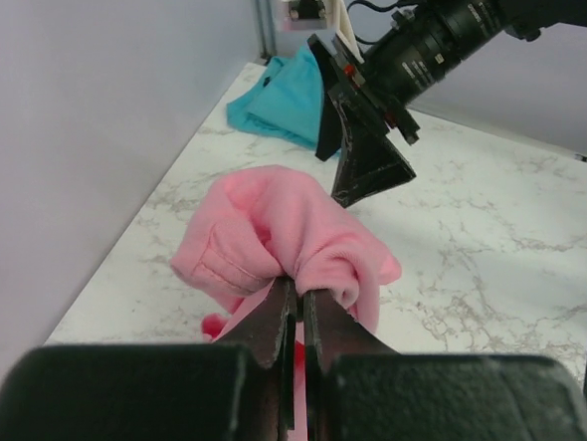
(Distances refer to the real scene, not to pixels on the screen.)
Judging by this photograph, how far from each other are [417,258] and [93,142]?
48.8 centimetres

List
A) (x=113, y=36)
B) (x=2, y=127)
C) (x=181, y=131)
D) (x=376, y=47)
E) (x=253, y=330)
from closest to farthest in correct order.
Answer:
(x=253, y=330), (x=376, y=47), (x=2, y=127), (x=113, y=36), (x=181, y=131)

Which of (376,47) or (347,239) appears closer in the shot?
(347,239)

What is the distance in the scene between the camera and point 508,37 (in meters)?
0.597

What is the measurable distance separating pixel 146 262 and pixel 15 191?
213mm

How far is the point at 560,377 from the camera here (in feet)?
0.104

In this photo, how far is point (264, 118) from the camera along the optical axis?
2.291ft

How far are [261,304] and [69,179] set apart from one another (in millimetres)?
502

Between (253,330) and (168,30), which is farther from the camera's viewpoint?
(168,30)

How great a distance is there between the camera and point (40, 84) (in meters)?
0.431

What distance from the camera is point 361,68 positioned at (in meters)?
0.284

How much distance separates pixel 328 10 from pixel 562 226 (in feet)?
1.776

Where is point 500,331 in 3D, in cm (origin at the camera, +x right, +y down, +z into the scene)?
(28.9, 15.5, 52.9)

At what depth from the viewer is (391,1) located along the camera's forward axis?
0.639 metres

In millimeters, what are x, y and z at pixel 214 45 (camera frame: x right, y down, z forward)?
(-139, -308, 690)

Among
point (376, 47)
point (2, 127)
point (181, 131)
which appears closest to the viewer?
point (376, 47)

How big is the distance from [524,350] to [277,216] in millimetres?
528

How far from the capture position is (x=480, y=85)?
68.3cm

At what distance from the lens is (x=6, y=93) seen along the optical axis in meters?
0.403

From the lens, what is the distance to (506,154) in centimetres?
66.6

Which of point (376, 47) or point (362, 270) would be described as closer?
point (362, 270)

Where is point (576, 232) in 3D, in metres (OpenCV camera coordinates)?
(0.443, 0.019, 0.590)

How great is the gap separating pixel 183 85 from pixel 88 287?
0.358m
